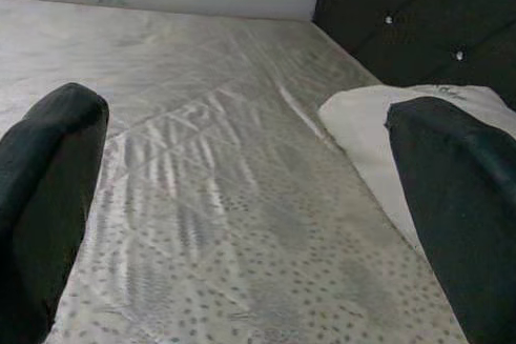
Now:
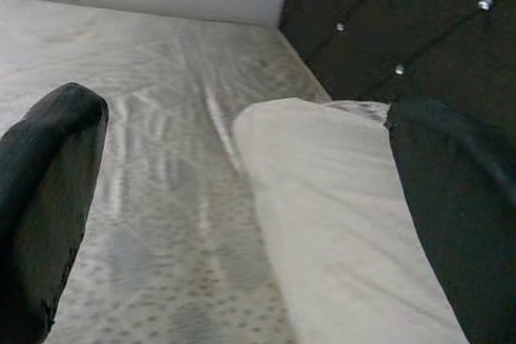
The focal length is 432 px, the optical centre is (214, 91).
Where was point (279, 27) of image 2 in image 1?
[314, 22]
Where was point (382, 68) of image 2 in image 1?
[440, 56]
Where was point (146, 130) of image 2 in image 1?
[245, 121]
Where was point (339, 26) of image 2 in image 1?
[389, 20]
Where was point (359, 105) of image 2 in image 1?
[440, 88]
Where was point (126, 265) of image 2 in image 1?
[285, 234]
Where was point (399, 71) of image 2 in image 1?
[460, 57]
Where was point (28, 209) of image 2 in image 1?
on the gripper
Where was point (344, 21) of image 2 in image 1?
[393, 15]
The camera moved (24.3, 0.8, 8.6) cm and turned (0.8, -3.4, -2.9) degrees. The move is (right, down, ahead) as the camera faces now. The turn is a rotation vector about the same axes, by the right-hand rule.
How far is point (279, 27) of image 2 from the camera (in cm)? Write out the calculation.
In image 1: (314, 22)
Lens distortion: small
With the camera's turn undone = (314, 22) rotated by (-0.8, 3.4, 2.9) degrees = (344, 33)
Shift in x = 344 - 279 = 65 px
Pixels from centre = 344 - 214 = 130 px
Depth = (focal length * move right - pixels from centre * move ahead) / shift = (432 * 24.3 - 130 * 8.6) / 65 = (10497.6 - 1118) / 65 = 9379.6 / 65 = 144.3 cm
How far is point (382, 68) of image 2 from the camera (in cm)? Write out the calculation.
In image 1: (440, 56)
Lens distortion: small
With the camera's turn undone = (440, 56) rotated by (-0.8, 3.4, 2.9) degrees = (475, 73)
Shift in x = 475 - 382 = 93 px
Pixels from centre = 475 - 214 = 261 px
Depth = (focal length * move right - pixels from centre * move ahead) / shift = (432 * 24.3 - 261 * 8.6) / 93 = (10497.6 - 2244.6) / 93 = 8253 / 93 = 88.7 cm
